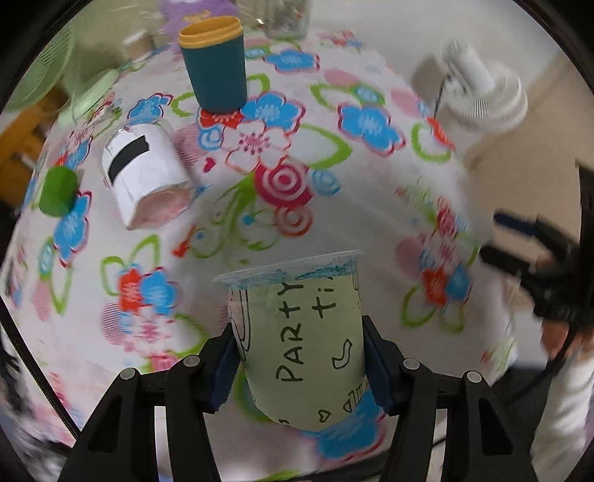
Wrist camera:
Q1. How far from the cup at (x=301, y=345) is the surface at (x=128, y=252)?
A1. Straight line: 18.2 centimeters.

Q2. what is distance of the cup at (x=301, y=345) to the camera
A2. Approximately 7.8 centimeters.

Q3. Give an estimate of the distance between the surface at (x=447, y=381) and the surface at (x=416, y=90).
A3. Best guess: 88.2 centimeters.

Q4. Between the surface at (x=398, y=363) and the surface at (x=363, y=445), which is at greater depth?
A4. The surface at (x=363, y=445) is more distant.

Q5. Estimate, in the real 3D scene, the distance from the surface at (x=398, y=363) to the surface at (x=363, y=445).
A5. They're about 13.7 centimeters apart.

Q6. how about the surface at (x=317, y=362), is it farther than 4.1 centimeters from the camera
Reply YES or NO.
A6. YES

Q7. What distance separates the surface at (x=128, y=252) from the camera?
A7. 16.5 centimeters from the camera.

